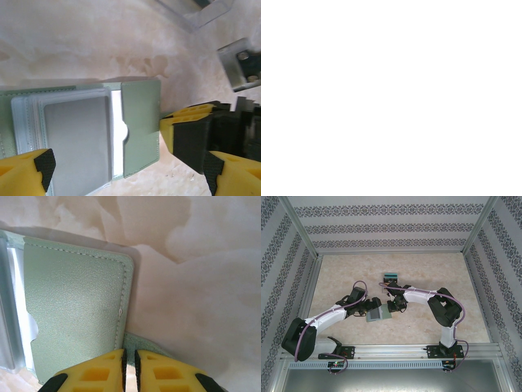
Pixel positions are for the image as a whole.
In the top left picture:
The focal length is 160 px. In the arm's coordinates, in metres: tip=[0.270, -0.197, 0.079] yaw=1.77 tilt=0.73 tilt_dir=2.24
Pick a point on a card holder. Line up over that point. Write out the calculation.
Card holder: pixel (140, 122)
Going straight down, the gripper lands at: (83, 128)
Gap right in the picture ≈ 0.067 m
Gap up in the picture ≈ -0.005 m (measured in the arm's xy plane; from this camera angle, the point appears above the landing spot)
Picture right, in the arm's axes = (cos(yaw), sin(yaw)) = (cos(1.77), sin(1.77)) = (-0.198, 0.980)
Picture up, in the arm's axes = (-sin(yaw), cos(yaw)) = (-0.980, -0.198)
Move = gap right × picture right + gap up × picture up = 0.067 × (-0.198, 0.980) + (-0.005) × (-0.980, -0.198) = (-0.008, 0.067) m
Goal = tip + move = (0.270, -0.197) + (-0.008, 0.067) = (0.262, -0.130) m
Distance to move = √((-0.008)² + 0.067²) = 0.067 m
Lined up to begin with (within 0.02 m)? 0.067 ≥ 0.02, so no
